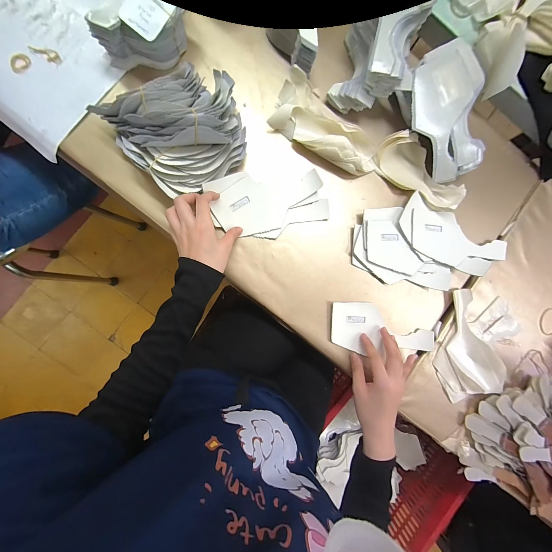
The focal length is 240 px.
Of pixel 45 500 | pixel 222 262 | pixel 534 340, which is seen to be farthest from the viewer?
pixel 534 340

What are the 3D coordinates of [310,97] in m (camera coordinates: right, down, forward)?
(0.056, -0.295, 0.390)

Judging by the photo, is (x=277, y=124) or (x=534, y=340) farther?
(x=534, y=340)

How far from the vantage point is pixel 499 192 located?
18.16 inches

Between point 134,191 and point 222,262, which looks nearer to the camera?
point 222,262

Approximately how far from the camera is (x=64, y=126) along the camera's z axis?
1.184 ft

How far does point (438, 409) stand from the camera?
41.5cm

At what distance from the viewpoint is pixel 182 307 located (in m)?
0.31

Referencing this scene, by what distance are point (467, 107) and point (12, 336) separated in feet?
5.09

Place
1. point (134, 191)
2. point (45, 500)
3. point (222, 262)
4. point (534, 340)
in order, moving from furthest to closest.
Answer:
point (534, 340) > point (134, 191) > point (222, 262) > point (45, 500)

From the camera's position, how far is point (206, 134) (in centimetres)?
31.5

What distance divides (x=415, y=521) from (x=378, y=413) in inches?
22.45

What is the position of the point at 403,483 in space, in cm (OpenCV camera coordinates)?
(38.7, 62.8, 71.5)

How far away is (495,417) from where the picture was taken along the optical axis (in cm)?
40.0

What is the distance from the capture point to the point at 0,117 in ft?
1.19

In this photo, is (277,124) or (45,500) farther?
(277,124)

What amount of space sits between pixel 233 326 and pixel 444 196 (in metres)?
0.46

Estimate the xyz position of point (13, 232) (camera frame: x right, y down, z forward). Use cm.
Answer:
(-54.0, -9.0, 48.7)

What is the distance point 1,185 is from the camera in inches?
17.65

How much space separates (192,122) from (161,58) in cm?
16.6

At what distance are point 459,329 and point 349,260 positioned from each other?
0.740 feet

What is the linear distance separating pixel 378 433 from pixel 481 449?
0.736 feet

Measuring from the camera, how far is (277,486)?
261 millimetres
